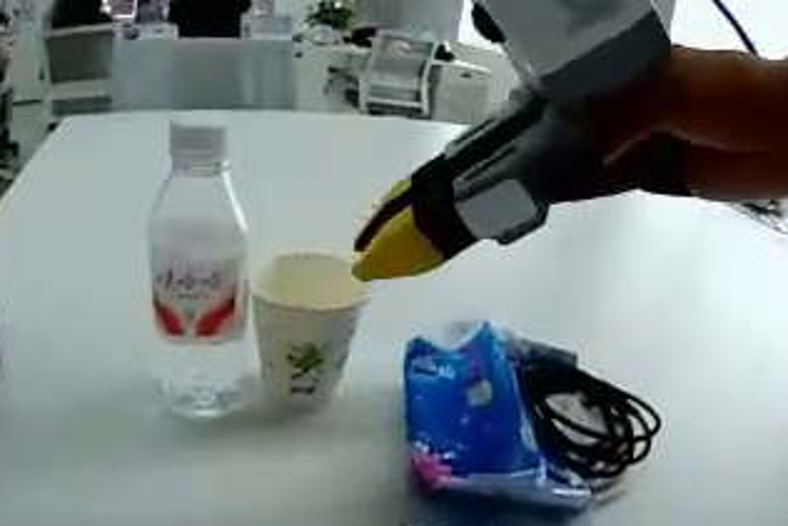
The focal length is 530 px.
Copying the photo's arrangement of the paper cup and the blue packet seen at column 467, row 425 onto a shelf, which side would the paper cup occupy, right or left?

left

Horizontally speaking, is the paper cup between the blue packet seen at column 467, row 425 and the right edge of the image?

no

